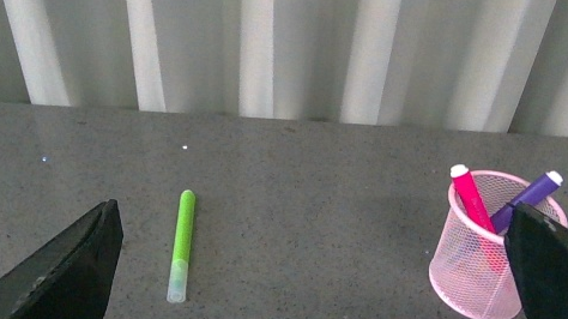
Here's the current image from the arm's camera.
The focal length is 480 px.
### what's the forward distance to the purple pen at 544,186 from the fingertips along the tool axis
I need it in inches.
9

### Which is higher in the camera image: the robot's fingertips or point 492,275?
the robot's fingertips

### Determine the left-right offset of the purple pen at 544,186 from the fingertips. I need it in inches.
right: 9

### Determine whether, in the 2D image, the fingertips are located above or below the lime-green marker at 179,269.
above

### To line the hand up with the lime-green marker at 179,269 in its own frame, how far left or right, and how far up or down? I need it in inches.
left: 3; down: 10

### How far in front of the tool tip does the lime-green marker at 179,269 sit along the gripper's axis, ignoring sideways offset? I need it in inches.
9

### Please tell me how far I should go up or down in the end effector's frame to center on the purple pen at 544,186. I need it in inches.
down: 7

